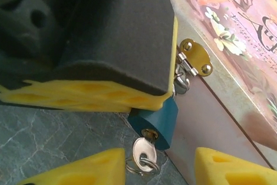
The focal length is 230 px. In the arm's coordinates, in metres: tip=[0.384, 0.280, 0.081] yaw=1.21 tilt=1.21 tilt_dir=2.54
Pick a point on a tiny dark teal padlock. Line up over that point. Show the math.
Tiny dark teal padlock: at (155, 121)
Spot straight below the gripper: (146, 166)
Error right in the image ≈ -0.010 m (measured parallel to the ground, though from here the point appears right of the landing spot)
Error up in the image ≈ 0.008 m
Image right, in the arm's axes = (cos(yaw), sin(yaw)) = (cos(1.21), sin(1.21)) = (0.353, 0.936)
Image up, in the arm's axes = (-sin(yaw), cos(yaw)) = (-0.936, 0.353)
Move = error right · image right + error up · image up = -0.010 · (0.353, 0.936) + 0.008 · (-0.936, 0.353) = (-0.011, -0.007) m
New position = tip + move = (0.384, 0.280) + (-0.011, -0.007) = (0.373, 0.273) m
Length of the move = √((-0.011)² + (-0.007)²) = 0.013 m
Lined up before the move (within 0.02 m)? 0.013 < 0.02, so yes
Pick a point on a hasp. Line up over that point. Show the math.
Hasp: at (195, 57)
Spot straight below the gripper: (146, 166)
Error right in the image ≈ 0.013 m
Error up in the image ≈ 0.051 m
Image right, in the arm's axes = (cos(yaw), sin(yaw)) = (cos(1.21), sin(1.21)) = (0.353, 0.936)
Image up, in the arm's axes = (-sin(yaw), cos(yaw)) = (-0.936, 0.353)
Move = error right · image right + error up · image up = 0.013 · (0.353, 0.936) + 0.051 · (-0.936, 0.353) = (-0.043, 0.030) m
New position = tip + move = (0.384, 0.280) + (-0.043, 0.030) = (0.341, 0.310) m
Length of the move = √((-0.043)² + 0.030²) = 0.052 m
Lined up before the move (within 0.02 m)? 0.052 ≥ 0.02, so no
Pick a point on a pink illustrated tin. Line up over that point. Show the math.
Pink illustrated tin: at (252, 49)
Spot straight below the gripper: (146, 166)
Error right in the image ≈ 0.055 m
Error up in the image ≈ 0.072 m
Image right, in the arm's axes = (cos(yaw), sin(yaw)) = (cos(1.21), sin(1.21)) = (0.353, 0.936)
Image up, in the arm's axes = (-sin(yaw), cos(yaw)) = (-0.936, 0.353)
Move = error right · image right + error up · image up = 0.055 · (0.353, 0.936) + 0.072 · (-0.936, 0.353) = (-0.048, 0.077) m
New position = tip + move = (0.384, 0.280) + (-0.048, 0.077) = (0.336, 0.357) m
Length of the move = √((-0.048)² + 0.077²) = 0.091 m
Lined up before the move (within 0.02 m)? 0.091 ≥ 0.02, so no
